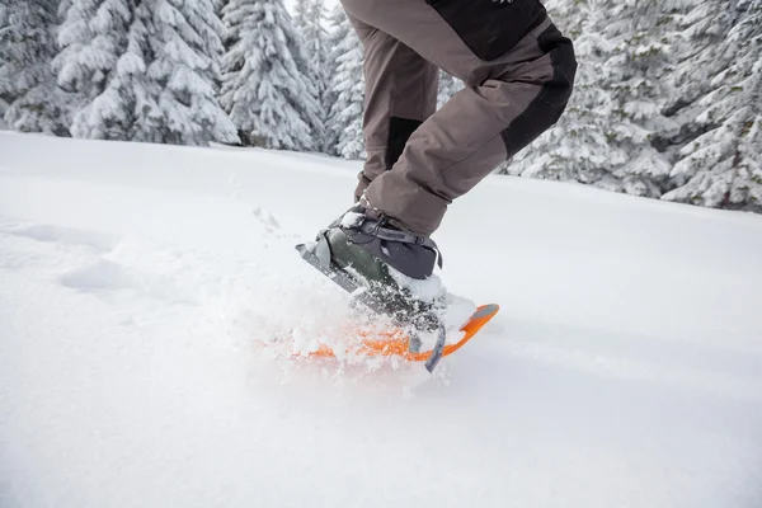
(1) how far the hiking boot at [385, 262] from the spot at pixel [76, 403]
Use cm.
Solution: 50.0 centimeters
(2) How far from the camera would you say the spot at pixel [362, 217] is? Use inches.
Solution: 33.1 inches
